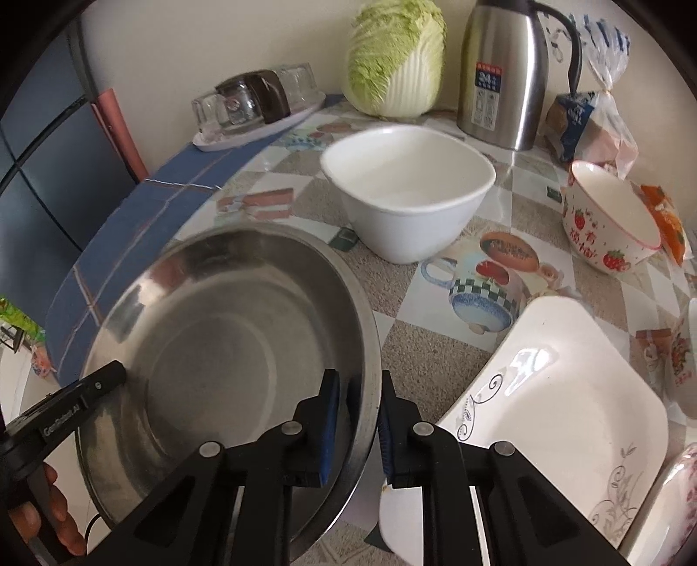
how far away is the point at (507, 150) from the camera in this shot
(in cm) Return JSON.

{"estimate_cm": 27.1}

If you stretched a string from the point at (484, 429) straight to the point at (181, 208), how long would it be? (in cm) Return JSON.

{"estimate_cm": 36.9}

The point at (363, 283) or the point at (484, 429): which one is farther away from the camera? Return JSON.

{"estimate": "point at (363, 283)"}

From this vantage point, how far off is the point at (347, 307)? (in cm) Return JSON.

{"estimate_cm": 13.1}

